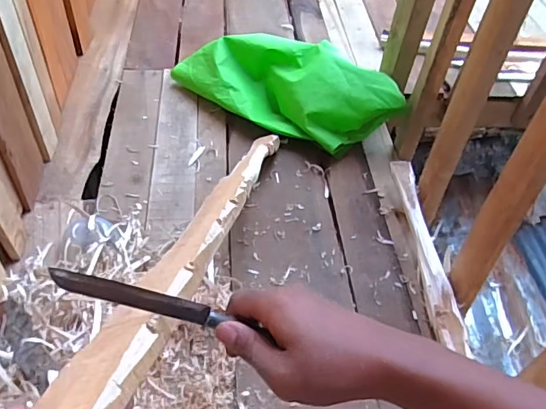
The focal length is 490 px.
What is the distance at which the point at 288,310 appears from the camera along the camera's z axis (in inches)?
13.13

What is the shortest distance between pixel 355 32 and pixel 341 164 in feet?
1.880

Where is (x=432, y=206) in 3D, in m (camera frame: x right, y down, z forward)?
(0.294, 0.004, 0.908)

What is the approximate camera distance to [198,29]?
1.325 meters

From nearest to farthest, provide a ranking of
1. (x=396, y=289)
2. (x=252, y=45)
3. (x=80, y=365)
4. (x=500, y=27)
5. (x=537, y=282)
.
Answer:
(x=80, y=365), (x=500, y=27), (x=396, y=289), (x=252, y=45), (x=537, y=282)

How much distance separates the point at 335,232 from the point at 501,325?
25.62 inches

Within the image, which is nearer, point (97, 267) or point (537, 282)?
point (97, 267)

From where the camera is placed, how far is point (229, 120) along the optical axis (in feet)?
3.471

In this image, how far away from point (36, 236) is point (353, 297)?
54.0cm

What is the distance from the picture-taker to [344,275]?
0.820 meters

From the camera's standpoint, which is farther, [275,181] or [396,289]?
[275,181]

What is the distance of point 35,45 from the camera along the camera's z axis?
907mm

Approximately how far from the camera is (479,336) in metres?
1.247

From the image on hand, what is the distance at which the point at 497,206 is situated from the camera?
2.200 ft

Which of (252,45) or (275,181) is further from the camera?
(252,45)

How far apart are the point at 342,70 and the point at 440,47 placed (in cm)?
19.9

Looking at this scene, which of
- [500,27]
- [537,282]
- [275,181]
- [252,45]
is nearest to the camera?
[500,27]

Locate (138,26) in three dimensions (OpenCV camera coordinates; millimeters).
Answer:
(-356, -472, 1306)

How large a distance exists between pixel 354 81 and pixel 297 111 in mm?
129

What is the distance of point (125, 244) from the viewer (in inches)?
32.95

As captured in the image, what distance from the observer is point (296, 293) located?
1.140ft

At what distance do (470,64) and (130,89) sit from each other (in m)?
0.729

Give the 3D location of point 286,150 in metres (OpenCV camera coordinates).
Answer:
(0.029, -0.111, 1.018)
